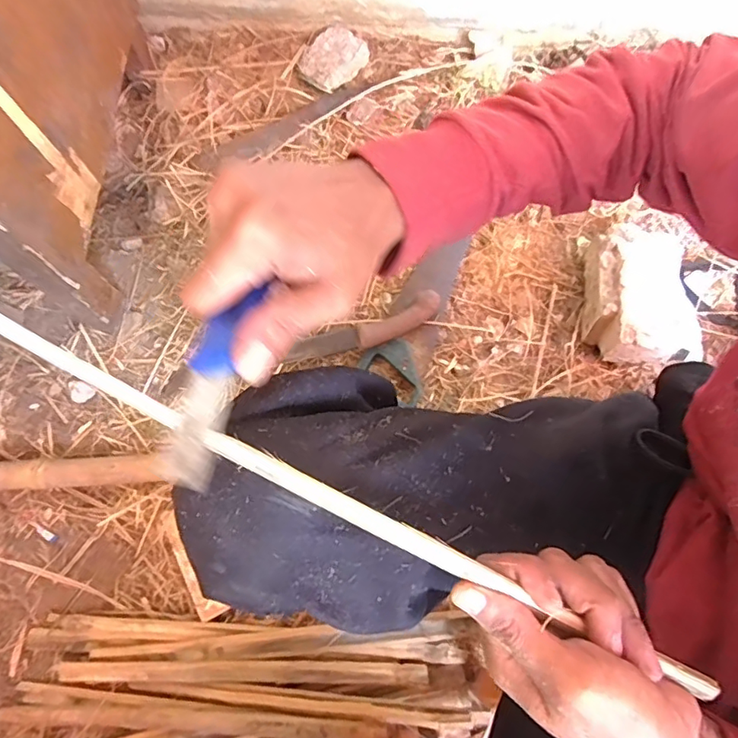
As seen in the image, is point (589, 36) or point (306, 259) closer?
point (306, 259)

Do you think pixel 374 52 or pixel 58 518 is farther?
pixel 374 52

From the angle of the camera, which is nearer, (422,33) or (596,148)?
(596,148)

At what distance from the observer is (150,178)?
844 mm

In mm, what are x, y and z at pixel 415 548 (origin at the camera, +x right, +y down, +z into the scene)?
(22, 84, 243)

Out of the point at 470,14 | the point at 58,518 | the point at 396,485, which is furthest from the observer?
the point at 470,14

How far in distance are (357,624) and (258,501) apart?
0.323 feet

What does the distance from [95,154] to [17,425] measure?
408 millimetres

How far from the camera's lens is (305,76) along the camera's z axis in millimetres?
876

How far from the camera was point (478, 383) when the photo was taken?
0.78 meters

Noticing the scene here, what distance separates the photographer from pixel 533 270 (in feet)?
2.70

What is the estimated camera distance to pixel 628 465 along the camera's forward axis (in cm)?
37.6

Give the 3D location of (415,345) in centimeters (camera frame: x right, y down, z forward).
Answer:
(7.0, -3.5, 78.4)

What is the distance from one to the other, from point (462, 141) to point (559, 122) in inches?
2.47

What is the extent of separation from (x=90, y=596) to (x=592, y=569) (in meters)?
0.71

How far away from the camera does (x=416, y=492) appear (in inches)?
10.98

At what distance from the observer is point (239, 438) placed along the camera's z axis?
238 mm

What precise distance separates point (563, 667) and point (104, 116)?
0.82m

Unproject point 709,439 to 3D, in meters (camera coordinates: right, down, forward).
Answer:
(0.215, 0.044, 0.328)

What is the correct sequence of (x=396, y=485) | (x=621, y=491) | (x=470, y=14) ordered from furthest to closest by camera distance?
1. (x=470, y=14)
2. (x=621, y=491)
3. (x=396, y=485)

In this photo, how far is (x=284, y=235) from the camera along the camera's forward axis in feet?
0.75

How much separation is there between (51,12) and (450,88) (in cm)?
58.8

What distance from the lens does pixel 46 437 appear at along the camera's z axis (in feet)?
2.52
